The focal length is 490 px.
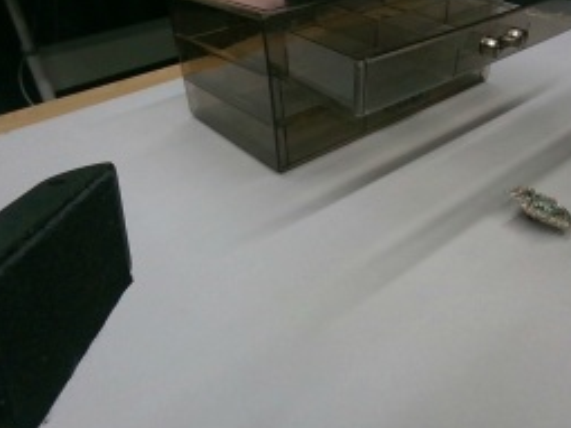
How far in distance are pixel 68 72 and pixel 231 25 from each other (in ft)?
3.847

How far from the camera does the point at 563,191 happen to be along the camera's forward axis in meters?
0.292

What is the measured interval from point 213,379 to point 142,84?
388 mm

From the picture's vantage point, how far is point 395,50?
23.9 centimetres

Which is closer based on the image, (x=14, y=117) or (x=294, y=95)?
(x=294, y=95)

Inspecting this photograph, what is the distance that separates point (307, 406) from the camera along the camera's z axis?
0.639ft

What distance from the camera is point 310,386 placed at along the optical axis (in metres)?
0.201

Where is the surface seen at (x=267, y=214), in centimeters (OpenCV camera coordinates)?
(-1.0, 0.0, 30.3)

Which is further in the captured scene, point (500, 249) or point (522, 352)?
point (500, 249)

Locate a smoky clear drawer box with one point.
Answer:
(292, 70)

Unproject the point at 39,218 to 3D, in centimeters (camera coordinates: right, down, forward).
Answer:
(-3.5, 0.1, 7.3)

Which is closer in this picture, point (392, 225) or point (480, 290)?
point (480, 290)

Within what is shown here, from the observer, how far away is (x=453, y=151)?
1.131 feet

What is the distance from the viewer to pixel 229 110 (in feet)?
1.175

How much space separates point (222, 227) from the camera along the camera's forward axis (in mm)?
297

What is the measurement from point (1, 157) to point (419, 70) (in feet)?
1.079

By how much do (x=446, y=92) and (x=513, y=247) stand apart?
205 mm

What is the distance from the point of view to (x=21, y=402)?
66 mm
